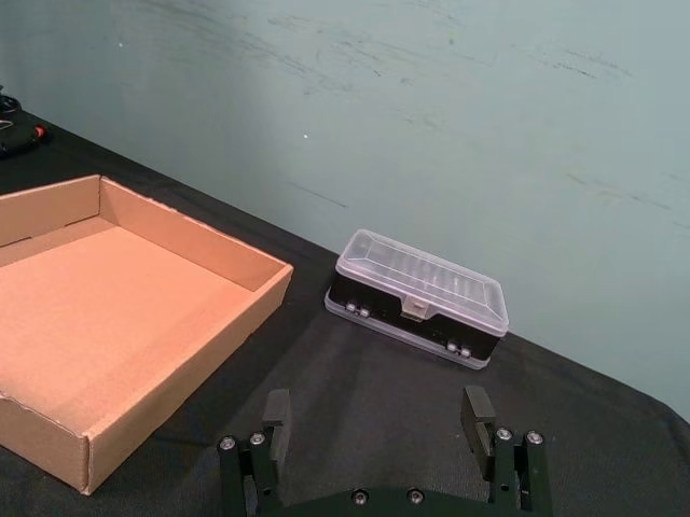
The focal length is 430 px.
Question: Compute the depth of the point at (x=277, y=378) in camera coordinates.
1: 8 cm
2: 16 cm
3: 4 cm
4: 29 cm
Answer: 4: 29 cm

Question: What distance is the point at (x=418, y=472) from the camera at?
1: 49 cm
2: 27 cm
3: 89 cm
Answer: 2: 27 cm

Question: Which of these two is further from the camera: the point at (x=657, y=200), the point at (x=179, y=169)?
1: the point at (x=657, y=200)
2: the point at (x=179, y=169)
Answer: 2: the point at (x=179, y=169)

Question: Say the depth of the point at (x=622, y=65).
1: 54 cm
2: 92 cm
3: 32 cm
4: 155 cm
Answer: 1: 54 cm

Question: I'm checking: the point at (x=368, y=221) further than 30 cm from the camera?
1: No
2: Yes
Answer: 2: Yes

